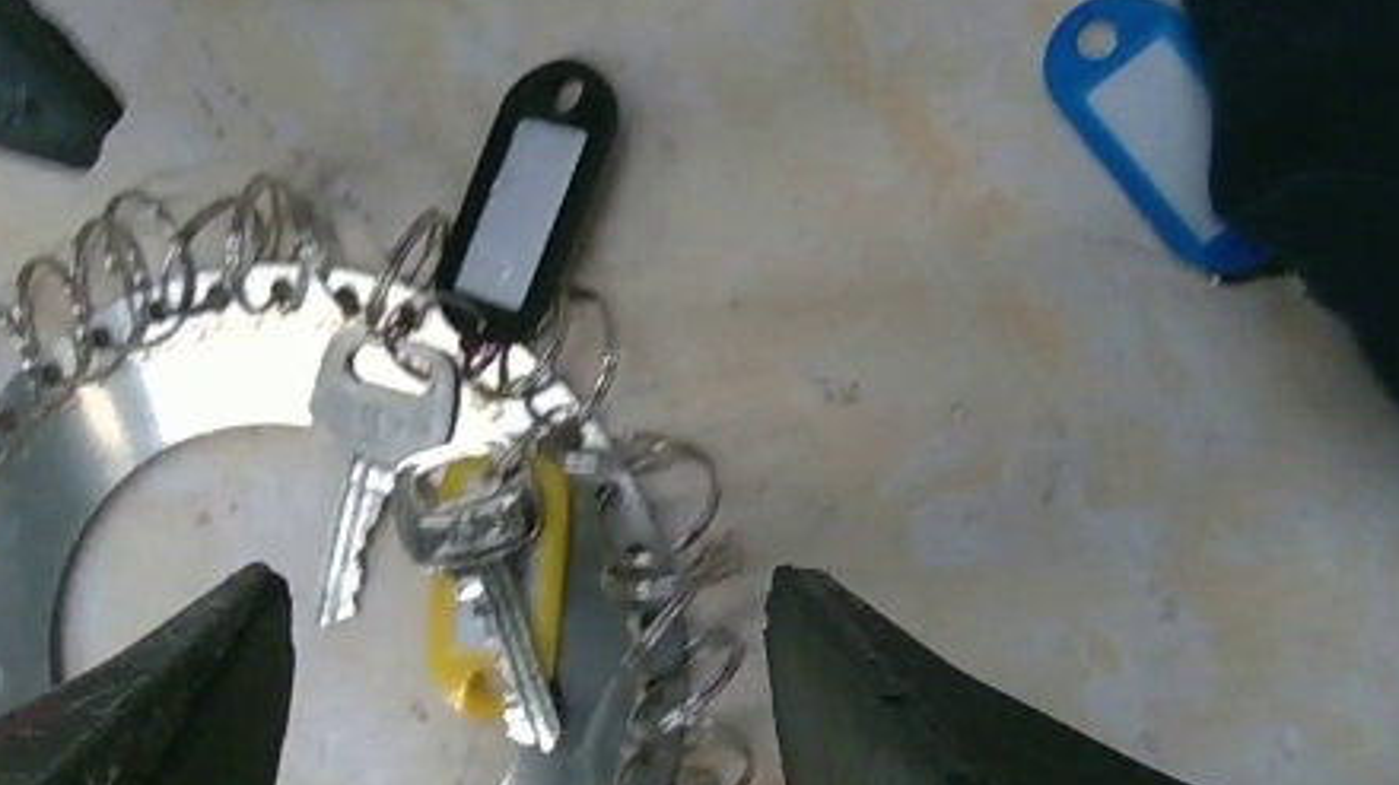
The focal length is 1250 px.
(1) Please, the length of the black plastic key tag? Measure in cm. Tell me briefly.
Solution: It's 4.8 centimeters long.
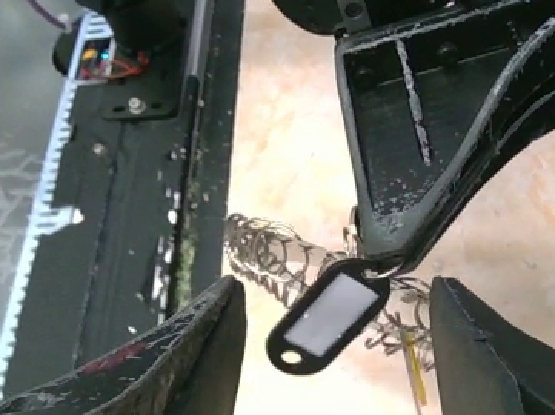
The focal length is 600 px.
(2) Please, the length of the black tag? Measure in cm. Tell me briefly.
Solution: It's 4.1 centimeters long.
